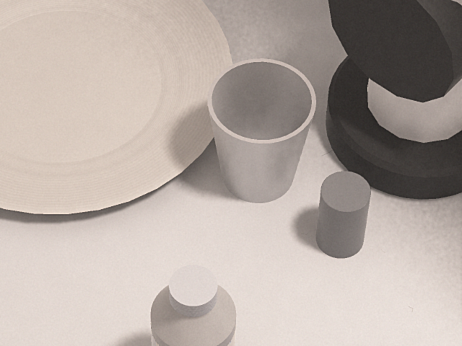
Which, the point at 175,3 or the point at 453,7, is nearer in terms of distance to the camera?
the point at 453,7

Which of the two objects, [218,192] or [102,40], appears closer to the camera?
[218,192]

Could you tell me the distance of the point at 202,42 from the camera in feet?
4.075

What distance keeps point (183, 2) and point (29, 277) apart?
0.875 ft

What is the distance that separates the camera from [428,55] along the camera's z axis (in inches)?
41.30

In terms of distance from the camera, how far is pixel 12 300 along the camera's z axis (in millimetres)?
1119

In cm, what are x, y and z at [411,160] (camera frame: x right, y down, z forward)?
(12.9, -0.9, 115.2)

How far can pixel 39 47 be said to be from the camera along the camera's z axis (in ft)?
4.096

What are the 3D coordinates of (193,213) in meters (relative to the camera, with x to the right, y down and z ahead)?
(-0.027, 0.029, 1.165)

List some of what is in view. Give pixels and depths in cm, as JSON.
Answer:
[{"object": "cup", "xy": [260, 114], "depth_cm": 117.4}, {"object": "bottle", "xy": [193, 311], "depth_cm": 99.2}]

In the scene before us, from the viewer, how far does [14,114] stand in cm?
121.0

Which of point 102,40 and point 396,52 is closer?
point 396,52

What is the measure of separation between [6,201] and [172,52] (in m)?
0.185

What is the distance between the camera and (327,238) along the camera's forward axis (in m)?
1.130

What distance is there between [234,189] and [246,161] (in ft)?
0.165

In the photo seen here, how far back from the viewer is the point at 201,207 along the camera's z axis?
1168 mm

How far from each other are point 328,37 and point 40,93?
229 mm

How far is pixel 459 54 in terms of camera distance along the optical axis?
1039mm
